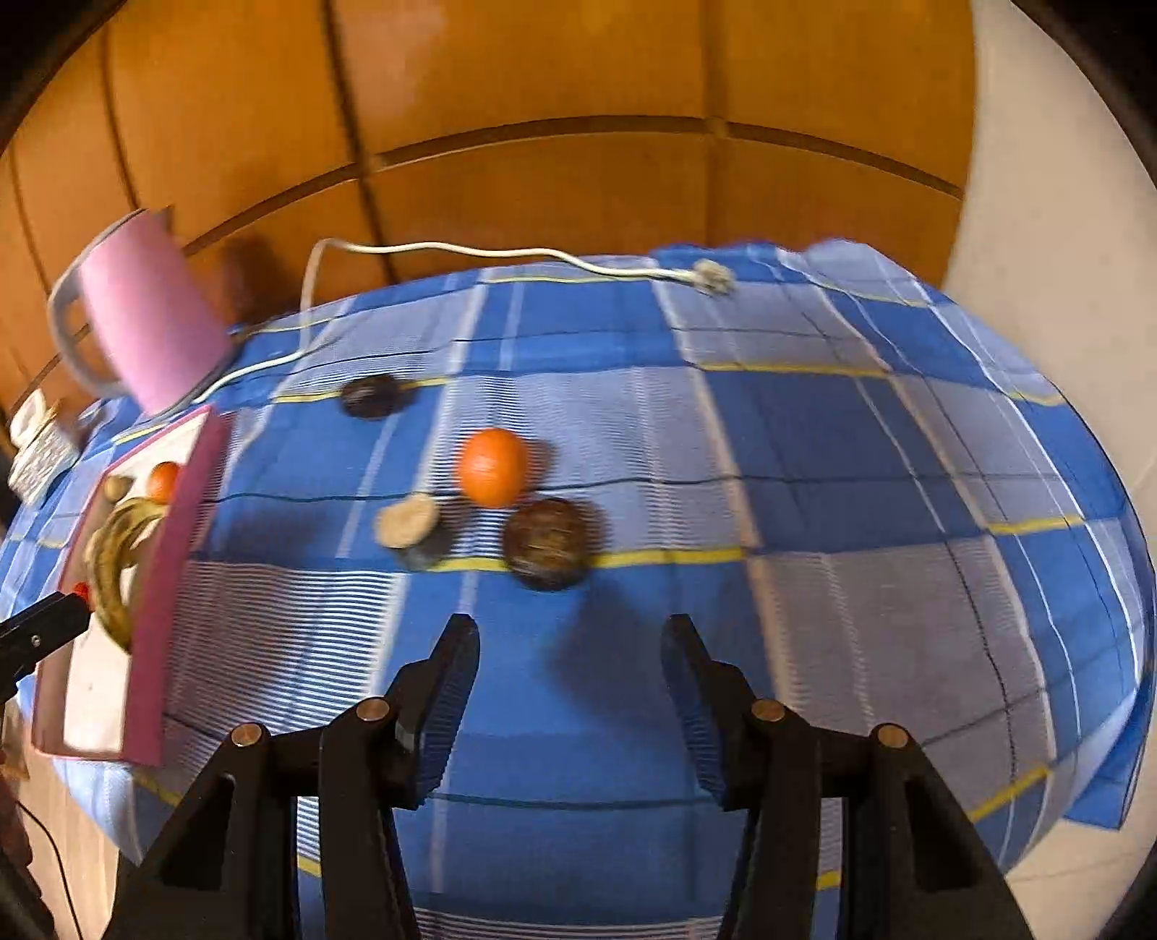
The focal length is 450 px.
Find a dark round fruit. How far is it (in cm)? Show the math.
Position in the image: (547, 543)
Endpoints: (552, 498), (552, 590)
Size in the image = 590 - 498 = 92 px
Real size ~ 4.2 cm
Depth = focal length * real size / size in the image = 450 * 4.2 / 92 = 20.5 cm
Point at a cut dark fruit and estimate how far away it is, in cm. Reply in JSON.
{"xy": [413, 528], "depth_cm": 19.9}
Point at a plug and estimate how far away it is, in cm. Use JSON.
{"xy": [713, 275], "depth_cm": 35.4}
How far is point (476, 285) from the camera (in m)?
0.402
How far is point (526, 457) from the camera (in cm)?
22.0
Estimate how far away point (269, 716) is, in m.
0.158
